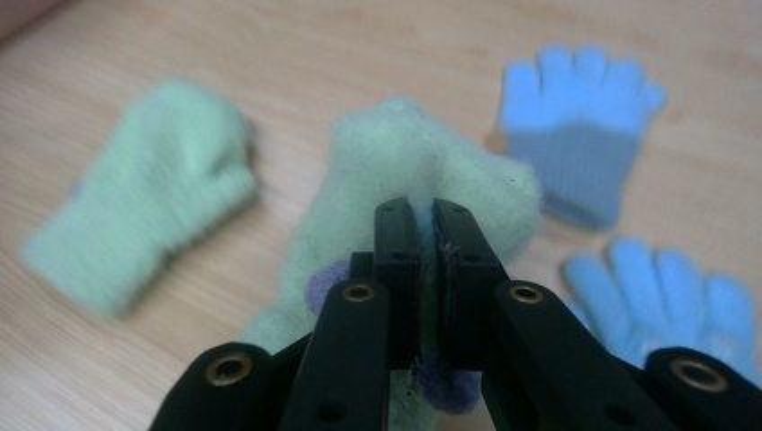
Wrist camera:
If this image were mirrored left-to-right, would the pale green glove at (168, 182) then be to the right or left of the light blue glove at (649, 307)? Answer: right
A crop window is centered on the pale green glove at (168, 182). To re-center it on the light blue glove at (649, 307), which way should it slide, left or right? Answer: right
